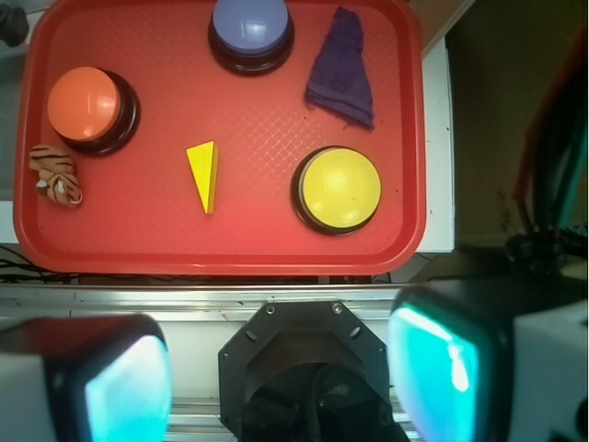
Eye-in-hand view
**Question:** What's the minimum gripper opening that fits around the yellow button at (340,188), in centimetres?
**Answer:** That'd be about 7.1 cm.

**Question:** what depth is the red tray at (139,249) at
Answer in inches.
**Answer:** Roughly 11.4 in from the viewpoint.

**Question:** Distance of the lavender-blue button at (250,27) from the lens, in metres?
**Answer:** Roughly 0.262 m from the viewpoint.

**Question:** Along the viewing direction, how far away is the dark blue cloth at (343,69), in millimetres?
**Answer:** Somewhere near 289 mm.

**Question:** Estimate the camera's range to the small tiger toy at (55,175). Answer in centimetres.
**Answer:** Somewhere near 26.1 cm.

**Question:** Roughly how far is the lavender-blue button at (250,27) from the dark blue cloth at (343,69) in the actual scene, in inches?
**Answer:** I'd say 3.8 in.

